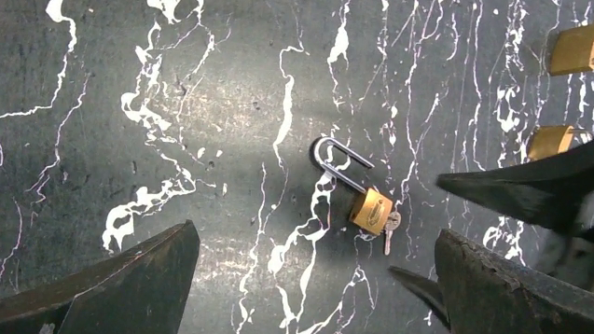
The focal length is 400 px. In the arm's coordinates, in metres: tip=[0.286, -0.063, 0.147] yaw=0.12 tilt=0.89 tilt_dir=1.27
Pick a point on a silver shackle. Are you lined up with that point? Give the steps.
Silver shackle: pixel (324, 140)
Spot straight below the gripper: (223, 192)
Gap right in the picture ≈ 0.075 m
Gap up in the picture ≈ 0.035 m
Picture right, in the arm's axes = (cos(yaw), sin(yaw)) = (cos(0.12), sin(0.12)) = (0.993, 0.120)
Picture up, in the arm's axes = (-sin(yaw), cos(yaw)) = (-0.120, 0.993)
Move = gap right × picture right + gap up × picture up = 0.075 × (0.993, 0.120) + 0.035 × (-0.120, 0.993) = (0.070, 0.044) m
New position = tip + move = (0.286, -0.063) + (0.070, 0.044) = (0.356, -0.019) m
Distance to move = √(0.070² + 0.044²) = 0.083 m
Lined up (within 0.02 m)? 0.083 ≥ 0.02, so no
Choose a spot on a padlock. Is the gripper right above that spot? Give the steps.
Padlock: pixel (577, 55)
Spot straight below the gripper: (223, 192)
Gap right in the picture ≈ 0.333 m
Gap up in the picture ≈ 0.118 m
Picture right, in the arm's axes = (cos(yaw), sin(yaw)) = (cos(0.12), sin(0.12)) = (0.993, 0.120)
Picture up, in the arm's axes = (-sin(yaw), cos(yaw)) = (-0.120, 0.993)
Move = gap right × picture right + gap up × picture up = 0.333 × (0.993, 0.120) + 0.118 × (-0.120, 0.993) = (0.317, 0.157) m
New position = tip + move = (0.286, -0.063) + (0.317, 0.157) = (0.603, 0.094) m
Distance to move = √(0.317² + 0.157²) = 0.354 m
Lined up (within 0.02 m)? 0.354 ≥ 0.02, so no
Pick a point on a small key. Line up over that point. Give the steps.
Small key: pixel (393, 221)
Spot straight below the gripper: (223, 192)
Gap right in the picture ≈ 0.139 m
Gap up in the picture ≈ -0.031 m
Picture right, in the arm's axes = (cos(yaw), sin(yaw)) = (cos(0.12), sin(0.12)) = (0.993, 0.120)
Picture up, in the arm's axes = (-sin(yaw), cos(yaw)) = (-0.120, 0.993)
Move = gap right × picture right + gap up × picture up = 0.139 × (0.993, 0.120) + (-0.031) × (-0.120, 0.993) = (0.142, -0.014) m
New position = tip + move = (0.286, -0.063) + (0.142, -0.014) = (0.428, -0.077) m
Distance to move = √(0.142² + (-0.014)²) = 0.143 m
Lined up before the move (within 0.02 m)? 0.143 ≥ 0.02, so no
